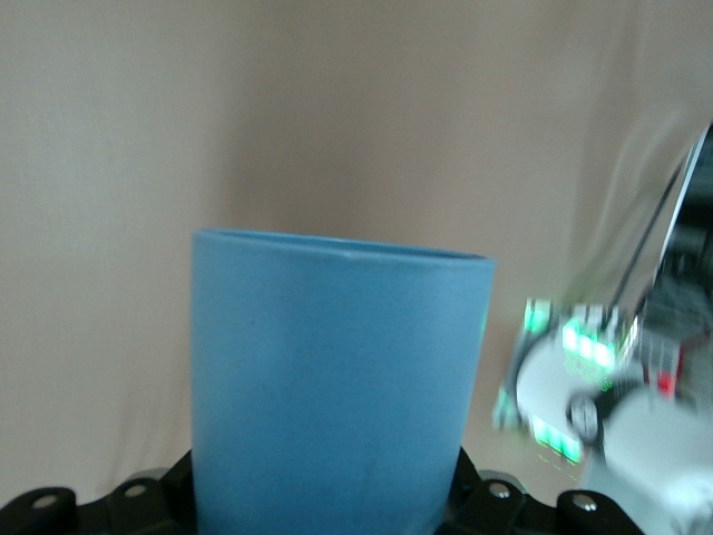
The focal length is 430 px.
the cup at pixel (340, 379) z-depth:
9.2 centimeters
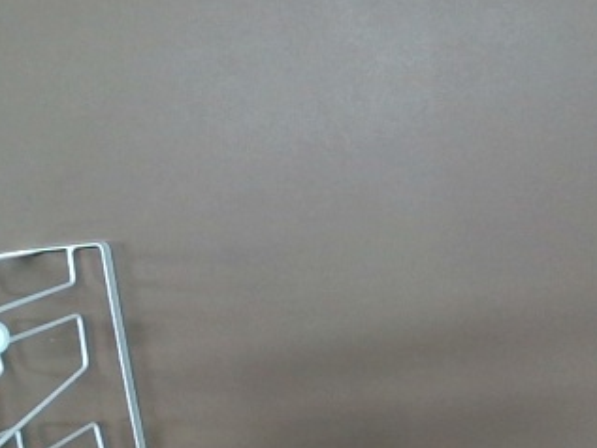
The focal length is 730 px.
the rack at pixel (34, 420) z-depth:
58.6 centimeters
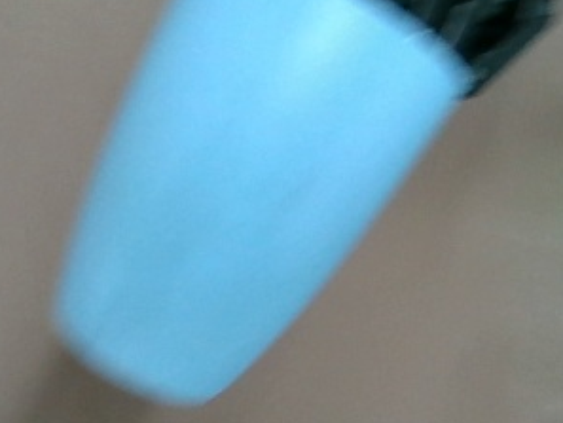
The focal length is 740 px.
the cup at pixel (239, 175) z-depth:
21.9 centimeters
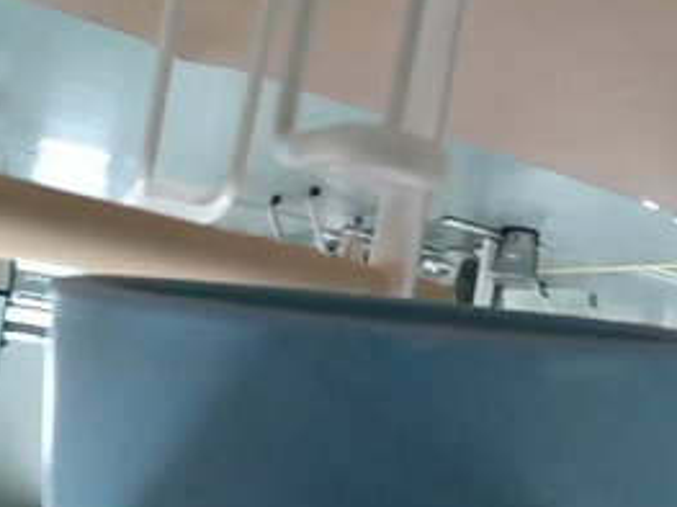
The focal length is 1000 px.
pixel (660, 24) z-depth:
45.4 centimeters
